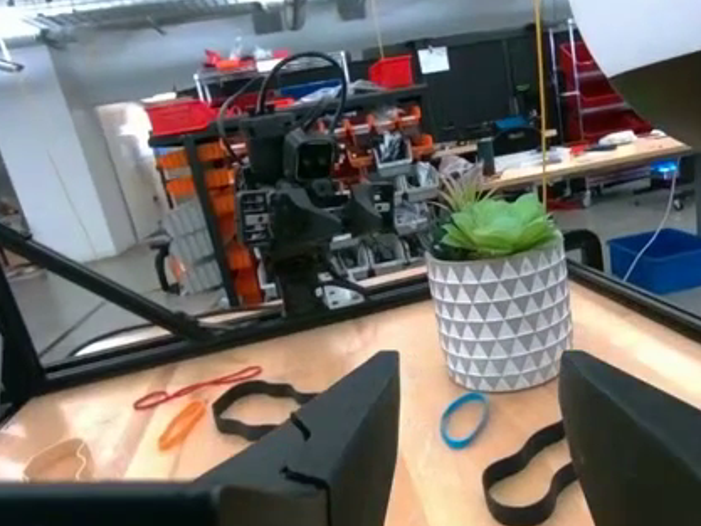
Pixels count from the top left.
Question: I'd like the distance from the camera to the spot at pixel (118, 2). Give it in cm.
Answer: Somewhere near 515.4 centimeters.

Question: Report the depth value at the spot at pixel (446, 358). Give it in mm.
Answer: It's 519 millimeters away.

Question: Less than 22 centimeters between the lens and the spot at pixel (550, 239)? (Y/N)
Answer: N.

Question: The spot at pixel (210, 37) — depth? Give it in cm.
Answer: Looks like 529.1 centimeters.

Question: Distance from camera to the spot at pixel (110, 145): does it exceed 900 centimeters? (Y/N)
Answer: N.

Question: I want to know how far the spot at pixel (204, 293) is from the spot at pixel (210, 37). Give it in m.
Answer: About 3.156 meters.

